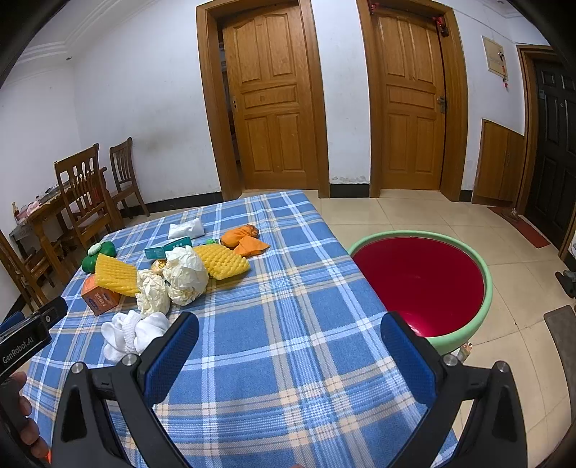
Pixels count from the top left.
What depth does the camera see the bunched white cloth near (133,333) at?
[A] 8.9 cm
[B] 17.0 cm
B
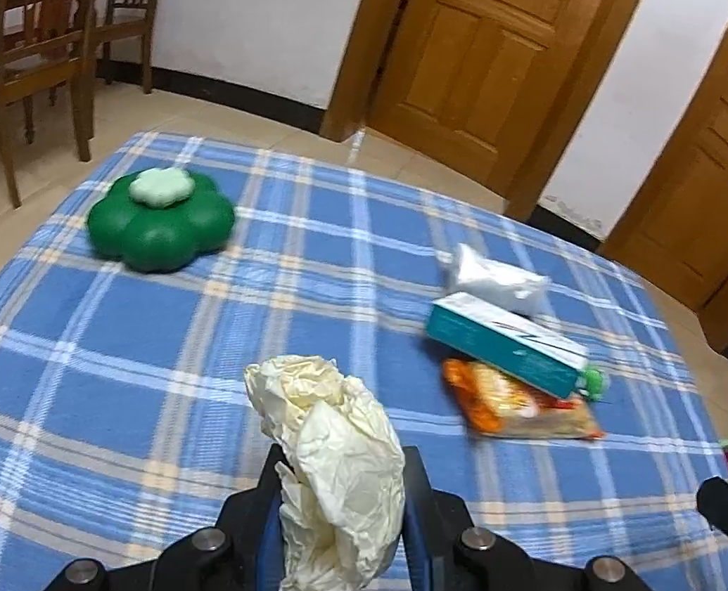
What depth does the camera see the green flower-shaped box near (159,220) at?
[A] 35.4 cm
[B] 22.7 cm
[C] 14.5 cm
B
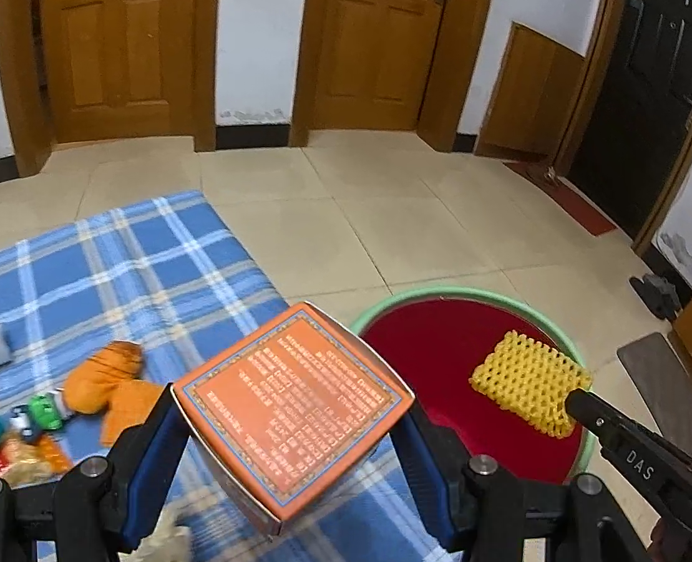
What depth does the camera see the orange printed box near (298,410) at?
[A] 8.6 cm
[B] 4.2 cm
A
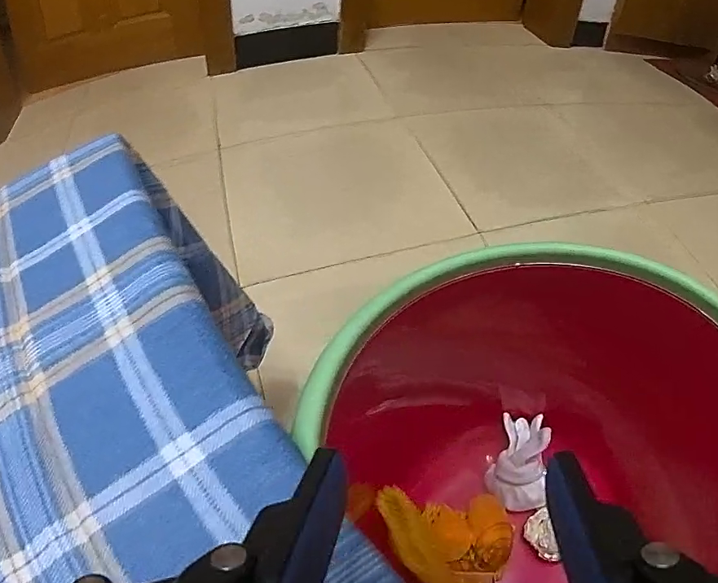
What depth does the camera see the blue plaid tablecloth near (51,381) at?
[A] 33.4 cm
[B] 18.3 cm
B
